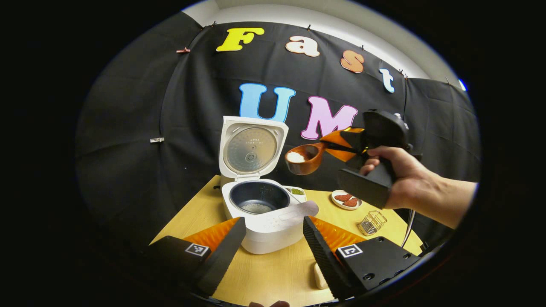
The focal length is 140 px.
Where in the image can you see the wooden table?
(273, 273)

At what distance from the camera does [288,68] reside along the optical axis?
656 millimetres

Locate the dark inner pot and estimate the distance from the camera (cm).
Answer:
(257,200), 53.3 cm

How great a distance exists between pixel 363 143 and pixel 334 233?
19.1 cm

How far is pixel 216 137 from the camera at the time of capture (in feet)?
2.517

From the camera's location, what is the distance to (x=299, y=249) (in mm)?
346

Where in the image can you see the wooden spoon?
(301, 158)

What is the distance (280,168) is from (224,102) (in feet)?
1.879

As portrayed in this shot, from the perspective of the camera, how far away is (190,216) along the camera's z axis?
0.411 metres

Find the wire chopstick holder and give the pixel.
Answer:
(372, 222)

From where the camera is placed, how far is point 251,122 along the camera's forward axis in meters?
0.403

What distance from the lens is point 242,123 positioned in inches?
15.75

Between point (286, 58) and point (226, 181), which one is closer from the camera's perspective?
point (226, 181)

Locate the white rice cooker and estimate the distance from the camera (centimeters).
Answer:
(266, 226), 26.3 centimeters

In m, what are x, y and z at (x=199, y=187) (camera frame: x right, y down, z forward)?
(-0.525, 0.254, 0.857)

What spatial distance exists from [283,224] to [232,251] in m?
0.207

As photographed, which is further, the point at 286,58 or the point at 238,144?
the point at 286,58

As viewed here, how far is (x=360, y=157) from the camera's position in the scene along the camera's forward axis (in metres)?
0.225

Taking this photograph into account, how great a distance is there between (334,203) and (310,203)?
42.2 cm

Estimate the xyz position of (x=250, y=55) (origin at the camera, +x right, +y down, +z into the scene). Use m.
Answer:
(-0.139, -0.718, 0.615)

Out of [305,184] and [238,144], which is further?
[305,184]

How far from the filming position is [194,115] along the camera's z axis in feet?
2.333
